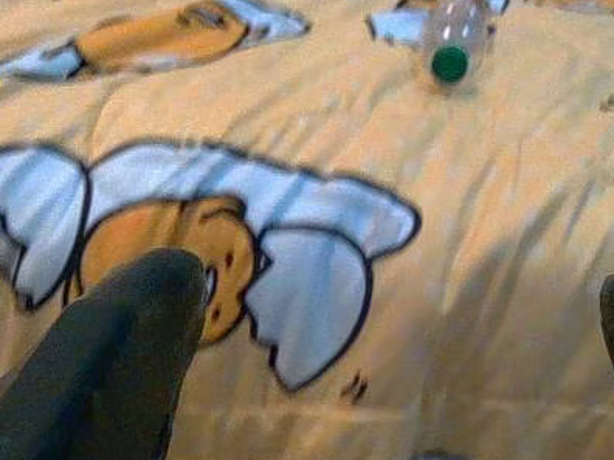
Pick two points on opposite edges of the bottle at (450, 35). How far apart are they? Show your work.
True size ≈ 5.8 cm
Opposite edges: (423, 29), (486, 44)
Apparent size = √((486 - 423)² + (44 - 29)²) = 65 px
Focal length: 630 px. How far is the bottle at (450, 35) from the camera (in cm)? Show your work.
Distance = focal length · true size / apparent size = 630 · 5.8 / 65 = 56.2 cm
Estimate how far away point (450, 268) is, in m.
0.399
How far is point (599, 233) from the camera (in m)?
0.404
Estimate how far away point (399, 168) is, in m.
0.426
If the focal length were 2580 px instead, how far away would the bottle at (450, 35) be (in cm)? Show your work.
Distance = focal length · true size / apparent size = 2580 · 5.8 / 65 = 230.2 cm
